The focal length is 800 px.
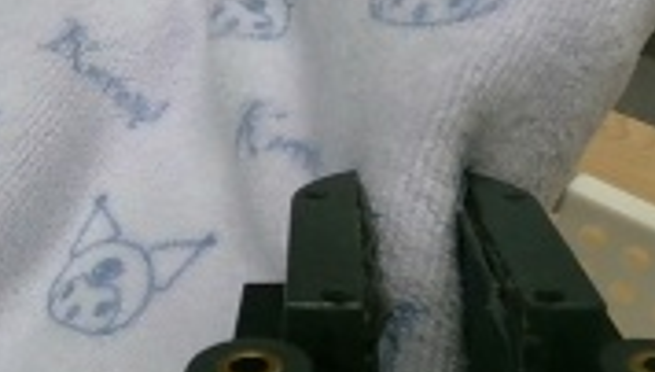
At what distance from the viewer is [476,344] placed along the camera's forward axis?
8.9 centimetres

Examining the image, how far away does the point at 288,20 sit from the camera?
6.21 inches

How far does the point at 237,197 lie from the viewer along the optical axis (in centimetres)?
12.1

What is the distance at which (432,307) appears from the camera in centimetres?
9.4

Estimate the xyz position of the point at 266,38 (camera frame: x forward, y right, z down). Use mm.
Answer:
(153, -11, -28)

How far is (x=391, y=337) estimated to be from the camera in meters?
0.09

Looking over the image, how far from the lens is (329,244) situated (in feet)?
0.29

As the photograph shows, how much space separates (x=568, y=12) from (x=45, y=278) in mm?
82

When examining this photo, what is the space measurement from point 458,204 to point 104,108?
0.07m

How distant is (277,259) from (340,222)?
0.052 feet

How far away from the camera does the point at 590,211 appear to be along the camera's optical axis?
0.836 feet

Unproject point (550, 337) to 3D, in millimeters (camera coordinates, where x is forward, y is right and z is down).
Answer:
(75, 21, 14)

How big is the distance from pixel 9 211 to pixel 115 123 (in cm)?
2.7

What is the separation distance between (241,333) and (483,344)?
1.03 inches

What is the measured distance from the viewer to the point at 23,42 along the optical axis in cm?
14.5

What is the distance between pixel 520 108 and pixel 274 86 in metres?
0.05

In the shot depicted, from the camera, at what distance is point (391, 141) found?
10.7cm

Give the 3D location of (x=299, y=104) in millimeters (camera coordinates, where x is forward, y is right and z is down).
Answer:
(136, -5, -14)
